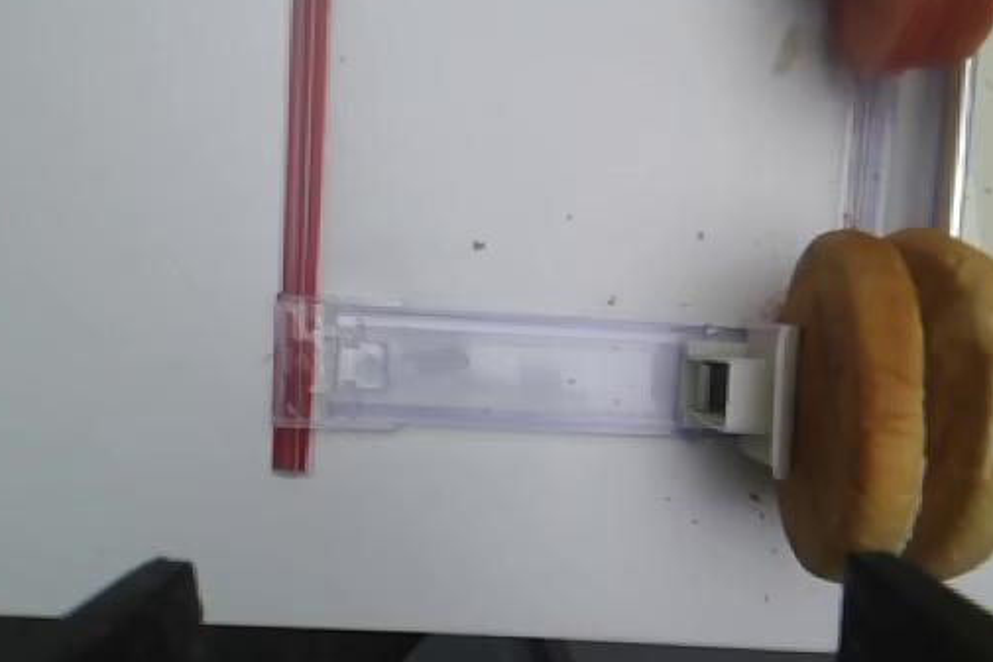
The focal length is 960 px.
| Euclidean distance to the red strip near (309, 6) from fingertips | 21.6 centimeters |
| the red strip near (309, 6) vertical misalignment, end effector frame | up by 7.4 centimeters |
